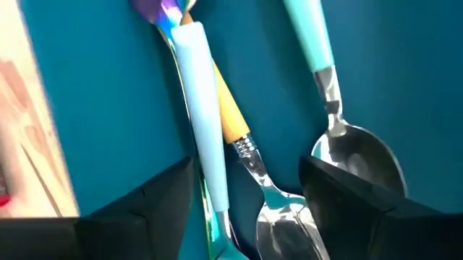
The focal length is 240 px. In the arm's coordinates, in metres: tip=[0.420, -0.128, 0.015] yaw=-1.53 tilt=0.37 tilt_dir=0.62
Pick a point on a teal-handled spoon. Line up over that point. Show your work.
Teal-handled spoon: at (327, 79)
Going straight down, the gripper lands at: (255, 164)
Gap right in the picture ≈ 0.033 m
Gap up in the picture ≈ 0.042 m
Picture right, in the arm's axes = (cos(yaw), sin(yaw)) = (cos(-1.53), sin(-1.53)) = (0.041, -0.999)
Picture up, in the arm's axes = (-sin(yaw), cos(yaw)) = (0.999, 0.041)
Move = gap right × picture right + gap up × picture up = 0.033 × (0.041, -0.999) + 0.042 × (0.999, 0.041) = (0.043, -0.031) m
New position = tip + move = (0.420, -0.128) + (0.043, -0.031) = (0.463, -0.159) m
Length of the move = √(0.043² + (-0.031)²) = 0.053 m
Already lined up (within 0.02 m)? 0.053 ≥ 0.02, so no
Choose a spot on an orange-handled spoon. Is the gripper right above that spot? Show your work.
Orange-handled spoon: at (233, 126)
Going straight down, the gripper lands at: (255, 164)
Gap right in the picture ≈ -0.010 m
Gap up in the picture ≈ 0.019 m
Picture right, in the arm's axes = (cos(yaw), sin(yaw)) = (cos(-1.53), sin(-1.53)) = (0.041, -0.999)
Picture up, in the arm's axes = (-sin(yaw), cos(yaw)) = (0.999, 0.041)
Move = gap right × picture right + gap up × picture up = -0.010 × (0.041, -0.999) + 0.019 × (0.999, 0.041) = (0.019, 0.011) m
New position = tip + move = (0.420, -0.128) + (0.019, 0.011) = (0.439, -0.117) m
Length of the move = √(0.019² + 0.011²) = 0.022 m
Lined up (within 0.02 m)? 0.022 ≥ 0.02, so no
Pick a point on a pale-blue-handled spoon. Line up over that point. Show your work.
Pale-blue-handled spoon: at (201, 137)
Going straight down, the gripper lands at: (255, 164)
Gap right in the picture ≈ -0.023 m
Gap up in the picture ≈ 0.015 m
Picture right, in the arm's axes = (cos(yaw), sin(yaw)) = (cos(-1.53), sin(-1.53)) = (0.041, -0.999)
Picture up, in the arm's axes = (-sin(yaw), cos(yaw)) = (0.999, 0.041)
Move = gap right × picture right + gap up × picture up = -0.023 × (0.041, -0.999) + 0.015 × (0.999, 0.041) = (0.014, 0.024) m
New position = tip + move = (0.420, -0.128) + (0.014, 0.024) = (0.434, -0.104) m
Length of the move = √(0.014² + 0.024²) = 0.028 m
Already lined up (within 0.02 m)? 0.028 ≥ 0.02, so no
